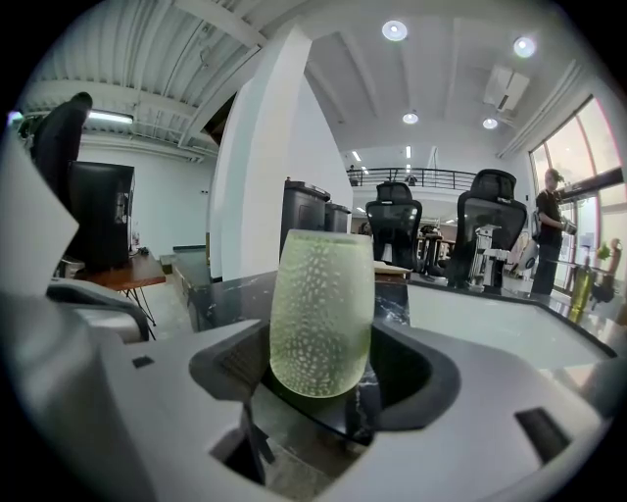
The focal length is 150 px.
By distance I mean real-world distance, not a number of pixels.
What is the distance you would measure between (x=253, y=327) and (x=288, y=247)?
6.0 centimetres

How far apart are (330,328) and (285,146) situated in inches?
34.43

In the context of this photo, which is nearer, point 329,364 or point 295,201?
point 329,364

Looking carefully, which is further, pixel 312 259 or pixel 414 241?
pixel 414 241

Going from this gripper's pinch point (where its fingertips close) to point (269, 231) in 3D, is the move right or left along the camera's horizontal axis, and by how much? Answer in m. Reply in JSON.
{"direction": "left", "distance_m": 0.224}

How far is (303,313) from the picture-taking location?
91 millimetres

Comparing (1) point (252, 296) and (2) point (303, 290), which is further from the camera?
(1) point (252, 296)

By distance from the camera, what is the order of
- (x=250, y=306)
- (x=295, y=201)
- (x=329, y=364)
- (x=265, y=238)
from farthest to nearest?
1. (x=295, y=201)
2. (x=265, y=238)
3. (x=250, y=306)
4. (x=329, y=364)

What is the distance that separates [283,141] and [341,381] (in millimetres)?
914

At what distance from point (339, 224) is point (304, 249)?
6.314 feet

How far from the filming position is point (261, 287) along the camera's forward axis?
0.232 meters

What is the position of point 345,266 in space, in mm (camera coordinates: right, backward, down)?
(18, -91, 10)

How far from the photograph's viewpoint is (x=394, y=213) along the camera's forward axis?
1.111 metres

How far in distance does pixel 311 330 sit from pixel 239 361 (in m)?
0.048

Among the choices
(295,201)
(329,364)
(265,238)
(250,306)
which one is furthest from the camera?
(295,201)

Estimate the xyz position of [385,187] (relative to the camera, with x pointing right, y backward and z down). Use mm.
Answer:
(583, -1122, -518)

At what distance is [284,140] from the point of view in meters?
0.682

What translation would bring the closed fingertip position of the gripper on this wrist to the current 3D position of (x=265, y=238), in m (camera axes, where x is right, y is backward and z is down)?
(-0.242, -0.596, -0.106)

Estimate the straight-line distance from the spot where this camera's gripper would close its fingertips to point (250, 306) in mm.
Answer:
100

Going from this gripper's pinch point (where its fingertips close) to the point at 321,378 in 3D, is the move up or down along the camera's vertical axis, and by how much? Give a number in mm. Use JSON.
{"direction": "down", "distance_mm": 40}

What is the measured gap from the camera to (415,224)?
1019 millimetres

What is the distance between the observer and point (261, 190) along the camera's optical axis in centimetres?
63.1

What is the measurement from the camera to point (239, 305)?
0.551 ft

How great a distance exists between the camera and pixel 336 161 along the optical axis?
3053 mm

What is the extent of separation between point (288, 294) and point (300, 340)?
0.108 ft

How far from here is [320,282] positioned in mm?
90

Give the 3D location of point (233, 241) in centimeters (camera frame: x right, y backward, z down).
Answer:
(-37.3, -62.2, -3.6)
